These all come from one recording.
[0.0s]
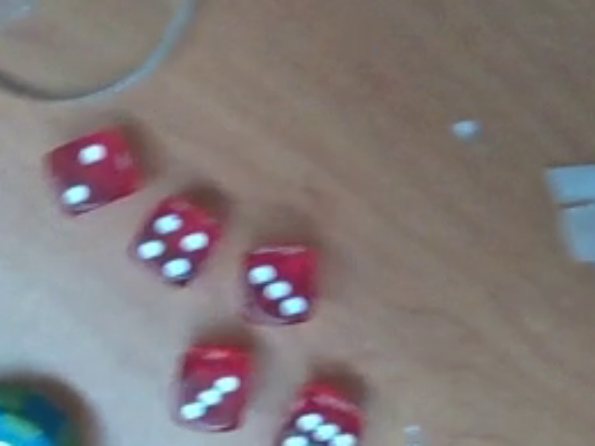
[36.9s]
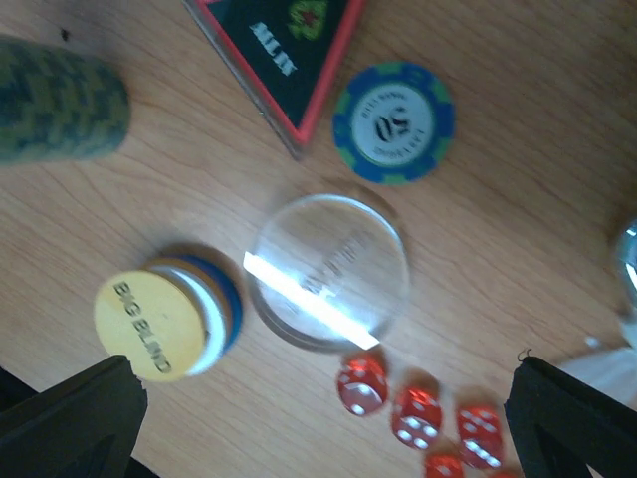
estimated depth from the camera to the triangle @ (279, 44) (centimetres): 13
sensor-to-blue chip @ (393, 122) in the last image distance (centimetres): 13
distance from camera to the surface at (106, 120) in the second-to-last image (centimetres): 21
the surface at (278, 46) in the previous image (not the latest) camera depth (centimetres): 21
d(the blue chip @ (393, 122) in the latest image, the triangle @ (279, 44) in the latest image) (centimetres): 5
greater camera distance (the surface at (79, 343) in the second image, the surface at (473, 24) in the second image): surface at (79, 343) in the second image
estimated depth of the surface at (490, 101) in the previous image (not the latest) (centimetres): 21
